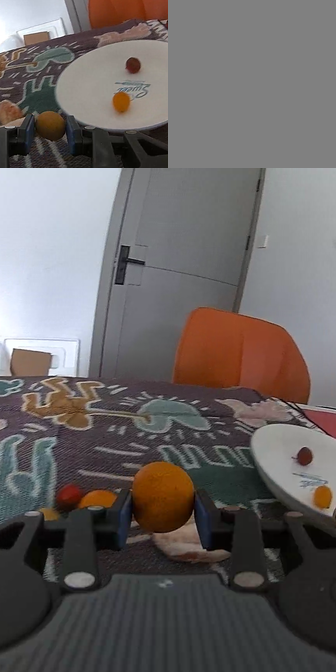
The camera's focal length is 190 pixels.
What is the distance between the camera and the dark red fruit located at 133,65? Give it in centimeters. Roughly is fine.
=> 30 centimetres
For this image, determine the depth of the small orange fruit located at 121,102. Give it in centimeters. Roughly is fine.
=> 23 centimetres
how far away is the smaller orange fruit located at 50,126 from the camera in this shot
Give it in centimeters. Roughly is fine.
=> 12 centimetres
Estimate the true distance between the small orange fruit located at 121,102 and the smaller orange fruit located at 50,126. Give it in centimeters. Roughly is fine.
=> 13 centimetres
Next: the point at 153,36 or the point at 96,143, which is closer to the camera?
=> the point at 96,143
Depth order question: does the point at 89,11 come after the point at 19,52 going away from the camera?
=> yes
